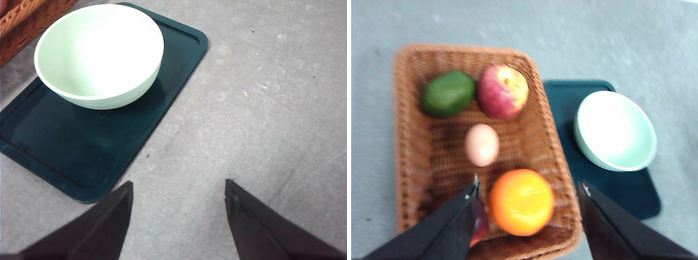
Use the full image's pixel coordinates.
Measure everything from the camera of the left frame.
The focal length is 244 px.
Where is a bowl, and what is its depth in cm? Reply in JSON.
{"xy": [98, 55], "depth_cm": 31.4}
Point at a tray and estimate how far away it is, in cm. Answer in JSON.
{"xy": [82, 146], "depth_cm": 27.0}
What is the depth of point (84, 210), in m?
0.243
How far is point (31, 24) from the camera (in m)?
0.321
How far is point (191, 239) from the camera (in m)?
0.234
